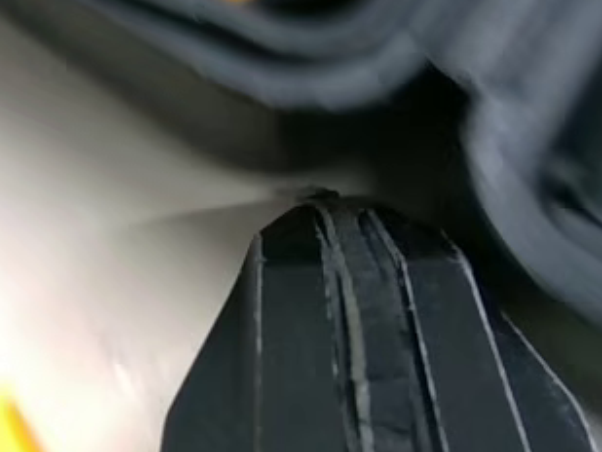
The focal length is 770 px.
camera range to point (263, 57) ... 84 mm
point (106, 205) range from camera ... 99 mm
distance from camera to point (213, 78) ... 88 mm
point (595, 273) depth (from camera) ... 77 mm
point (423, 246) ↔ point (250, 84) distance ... 26 mm
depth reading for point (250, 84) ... 84 mm
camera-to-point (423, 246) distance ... 76 mm
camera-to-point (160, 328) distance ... 93 mm
